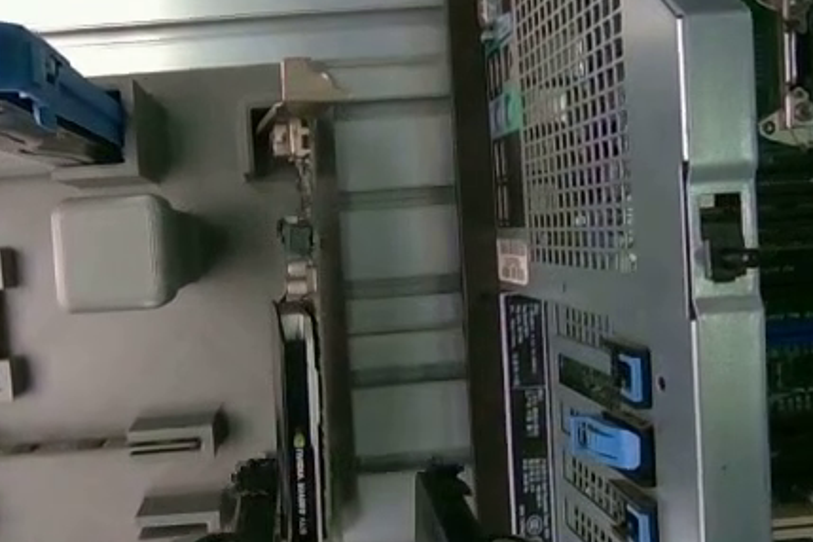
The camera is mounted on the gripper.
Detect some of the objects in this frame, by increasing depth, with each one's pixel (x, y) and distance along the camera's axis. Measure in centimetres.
1. gray plastic block: [127, 252]; 18.5 cm
2. gray plastic block: [144, 152]; 29.6 cm
3. gray plastic block: [203, 433]; 30.6 cm

